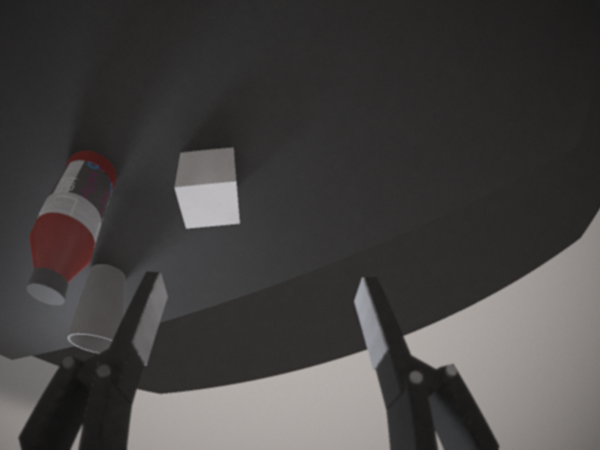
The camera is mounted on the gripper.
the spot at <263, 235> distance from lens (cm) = 34
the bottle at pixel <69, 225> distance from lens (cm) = 15
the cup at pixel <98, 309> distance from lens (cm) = 27
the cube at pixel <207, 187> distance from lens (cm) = 21
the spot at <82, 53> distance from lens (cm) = 14
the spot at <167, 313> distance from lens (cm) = 44
